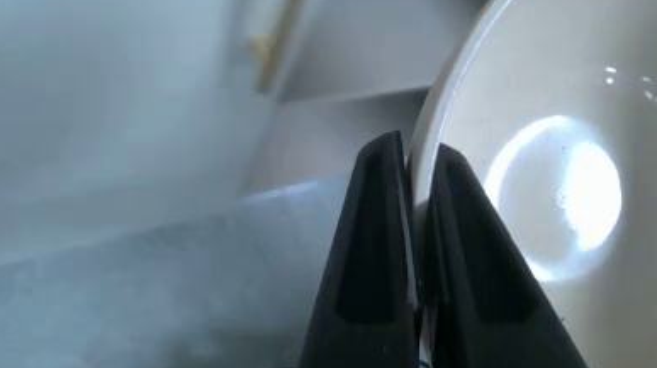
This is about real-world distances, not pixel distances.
Operator: Length of the straight line joining the point at column 270, row 317 and the point at column 342, row 44?
Robot: 49.0 centimetres.
Operator: For this image, is the camera closer to the point at column 206, row 38 or not, when compared with the point at column 97, row 336? Reply YES or NO.
Robot: YES.
Operator: The point at column 112, row 161 or the point at column 14, row 144, which one's closer?
Robot: The point at column 14, row 144.
Operator: How far back from the lens is the point at column 219, row 265?
Robot: 90.4 centimetres.
Operator: Need depth of the point at column 270, row 317 from the camera.
Robot: 90.1 centimetres.
Operator: distance between the point at column 219, row 265 and the point at column 97, row 336?
Robot: 19.9 centimetres.
Operator: From this vantage point, how far off is the point at column 342, row 44?
Robot: 58.9 centimetres.
